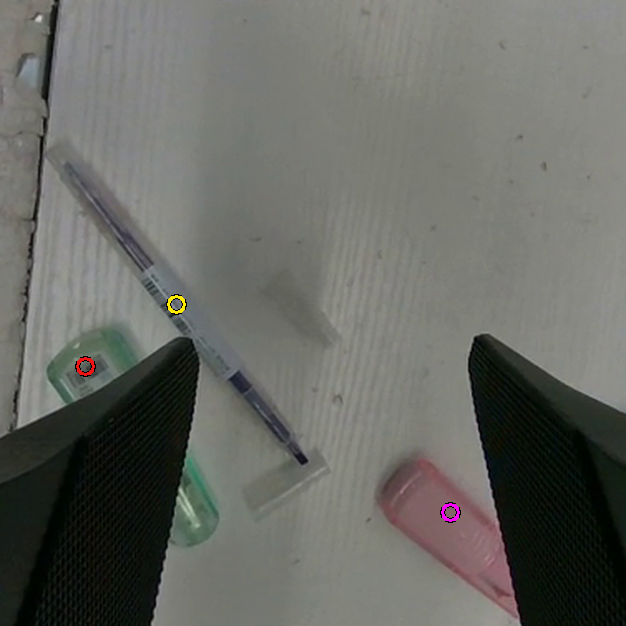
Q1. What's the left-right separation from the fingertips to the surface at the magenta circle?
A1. right by 4.4 centimetres

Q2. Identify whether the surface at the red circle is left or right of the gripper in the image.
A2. left

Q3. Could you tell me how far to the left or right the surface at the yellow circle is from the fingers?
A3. left by 5.6 centimetres

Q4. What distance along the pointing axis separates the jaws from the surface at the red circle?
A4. about 3.0 centimetres

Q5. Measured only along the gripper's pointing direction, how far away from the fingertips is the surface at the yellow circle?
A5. about 5.2 centimetres

